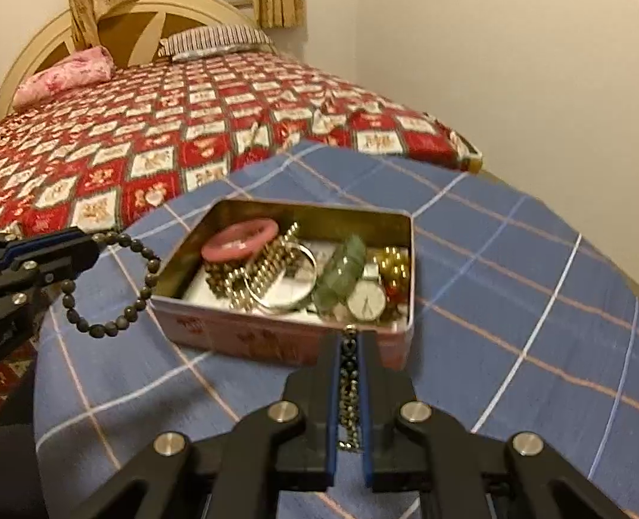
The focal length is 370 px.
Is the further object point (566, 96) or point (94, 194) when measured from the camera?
point (566, 96)

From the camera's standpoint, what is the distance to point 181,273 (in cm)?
31.4

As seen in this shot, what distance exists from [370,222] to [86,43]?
2.279 m

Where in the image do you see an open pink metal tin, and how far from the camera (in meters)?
(259, 337), 0.251 meters

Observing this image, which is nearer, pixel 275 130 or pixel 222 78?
pixel 275 130

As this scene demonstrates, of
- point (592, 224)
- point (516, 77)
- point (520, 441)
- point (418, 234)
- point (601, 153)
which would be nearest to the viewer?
point (520, 441)

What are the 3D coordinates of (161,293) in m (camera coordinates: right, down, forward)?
(-0.131, 0.028, 0.280)

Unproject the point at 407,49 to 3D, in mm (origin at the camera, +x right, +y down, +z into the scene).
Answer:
(501, -1233, 1836)

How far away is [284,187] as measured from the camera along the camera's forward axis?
462mm

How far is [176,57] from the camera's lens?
164.0cm

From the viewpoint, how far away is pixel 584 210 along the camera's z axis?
45.15 inches

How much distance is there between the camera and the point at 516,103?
1.298 meters

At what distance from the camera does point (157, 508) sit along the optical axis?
4.7 cm

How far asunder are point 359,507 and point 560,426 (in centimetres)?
15.0

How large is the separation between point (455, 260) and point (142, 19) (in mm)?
2310

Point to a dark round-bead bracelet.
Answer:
[119, 322]

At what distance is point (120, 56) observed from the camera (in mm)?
1750

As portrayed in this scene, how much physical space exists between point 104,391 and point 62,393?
0.040m

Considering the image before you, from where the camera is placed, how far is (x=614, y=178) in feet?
3.183
